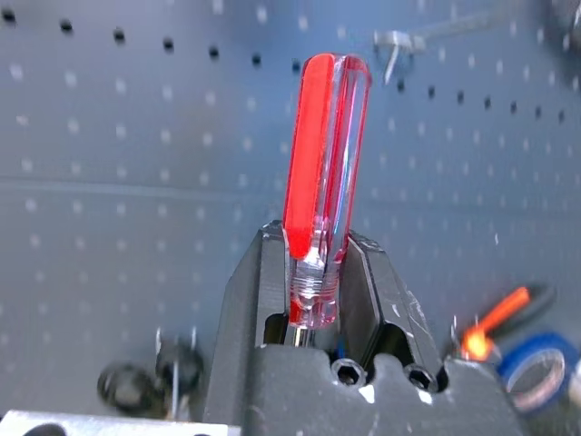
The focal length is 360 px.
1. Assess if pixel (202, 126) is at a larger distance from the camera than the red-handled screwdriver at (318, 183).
Yes.
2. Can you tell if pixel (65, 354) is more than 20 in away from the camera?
No.
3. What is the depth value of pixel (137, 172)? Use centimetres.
The depth is 21.9 cm.
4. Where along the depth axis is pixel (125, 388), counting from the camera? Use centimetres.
Looks like 26.1 cm.
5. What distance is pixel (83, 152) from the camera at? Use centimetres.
Pixel (83, 152) sits about 21.2 cm away.
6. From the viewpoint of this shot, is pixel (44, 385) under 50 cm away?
Yes.
